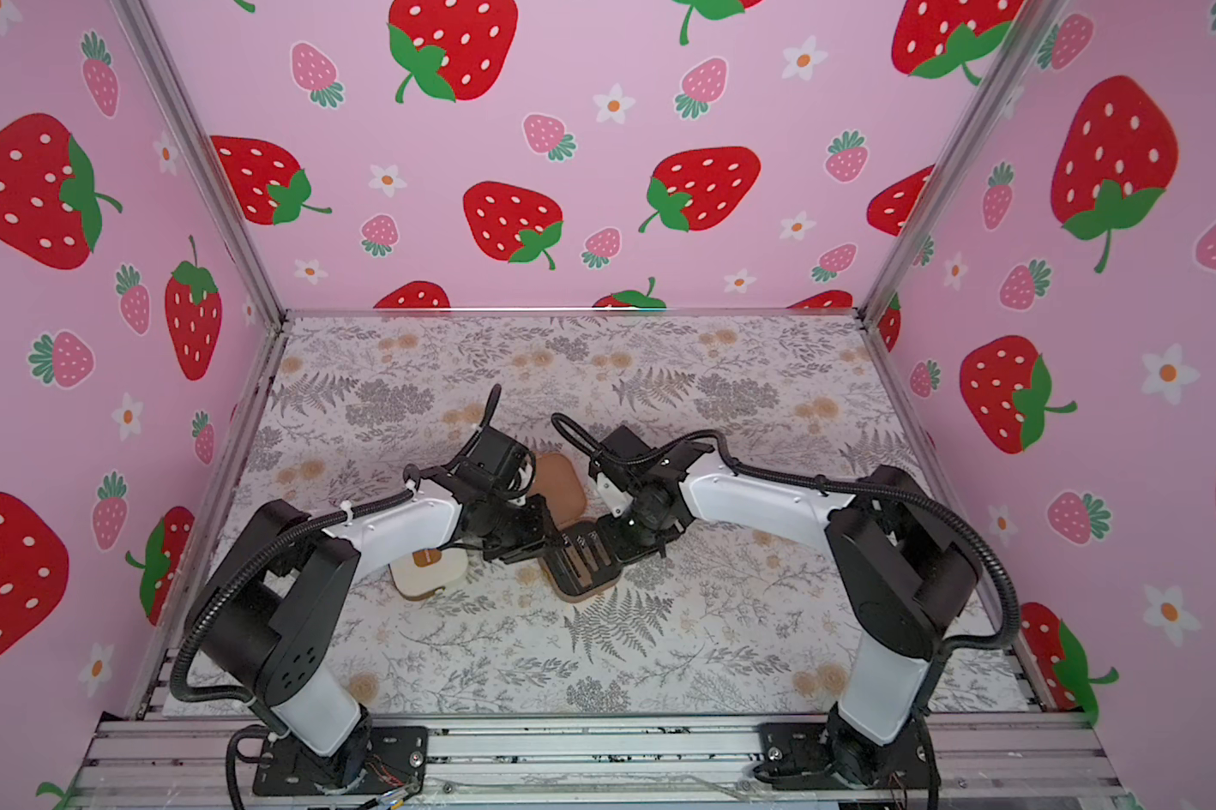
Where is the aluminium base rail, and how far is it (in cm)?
(134, 766), 76.0 cm
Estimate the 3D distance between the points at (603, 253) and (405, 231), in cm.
36.4
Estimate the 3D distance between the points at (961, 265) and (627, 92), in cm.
60.9
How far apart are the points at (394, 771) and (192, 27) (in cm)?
99.9
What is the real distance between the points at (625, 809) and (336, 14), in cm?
106.9
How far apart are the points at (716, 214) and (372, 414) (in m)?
0.695
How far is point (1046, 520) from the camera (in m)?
0.832
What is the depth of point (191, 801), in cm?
72.8
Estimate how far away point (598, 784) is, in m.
0.742
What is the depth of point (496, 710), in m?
0.792
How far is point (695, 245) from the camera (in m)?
1.147
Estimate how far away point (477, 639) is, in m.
0.843
